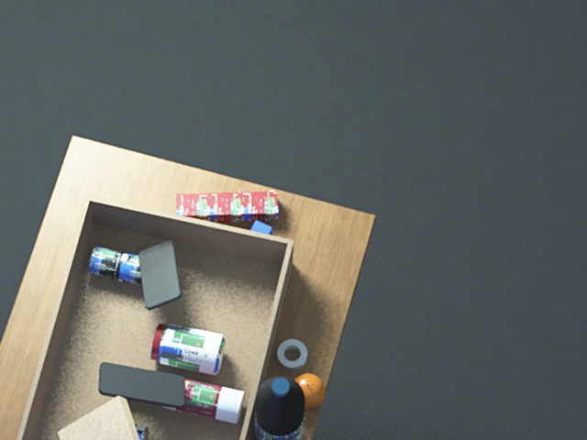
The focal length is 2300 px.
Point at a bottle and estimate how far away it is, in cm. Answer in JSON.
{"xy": [279, 410], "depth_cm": 401.7}
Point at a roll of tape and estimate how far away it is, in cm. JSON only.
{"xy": [293, 346], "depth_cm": 432.2}
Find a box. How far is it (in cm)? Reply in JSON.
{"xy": [229, 206], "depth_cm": 440.0}
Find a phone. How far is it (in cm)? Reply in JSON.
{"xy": [160, 275], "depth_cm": 428.7}
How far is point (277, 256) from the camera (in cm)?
436.0
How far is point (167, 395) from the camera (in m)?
4.20
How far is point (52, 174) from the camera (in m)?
5.29
